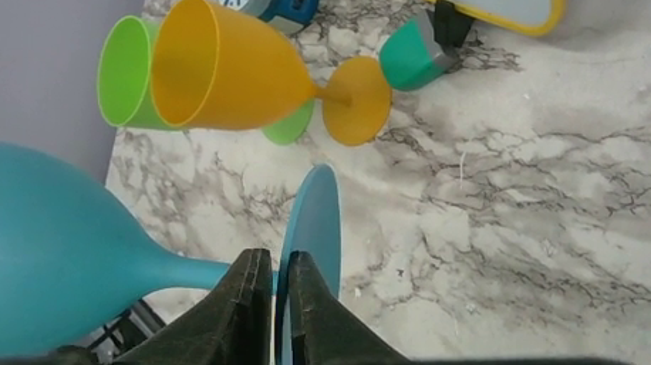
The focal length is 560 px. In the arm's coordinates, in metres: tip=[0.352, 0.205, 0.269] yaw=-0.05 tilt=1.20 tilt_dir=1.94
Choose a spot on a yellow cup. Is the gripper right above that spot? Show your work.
Yellow cup: pixel (225, 71)
Spot straight below the gripper: (607, 263)
Gap right in the image ≈ -0.147 m
Gap up in the image ≈ 0.116 m
Image right, in the arm's axes = (cos(yaw), sin(yaw)) = (cos(-0.05), sin(-0.05)) = (0.999, -0.050)
Image up, in the arm's axes = (-sin(yaw), cos(yaw)) = (0.050, 0.999)
Move = gap right × image right + gap up × image up = -0.147 × (0.999, -0.050) + 0.116 × (0.050, 0.999) = (-0.141, 0.123) m
New position = tip + move = (0.352, 0.205) + (-0.141, 0.123) = (0.211, 0.328) m
Length of the move = √((-0.141)² + 0.123²) = 0.187 m
Lined up (within 0.02 m)? 0.187 ≥ 0.02, so no
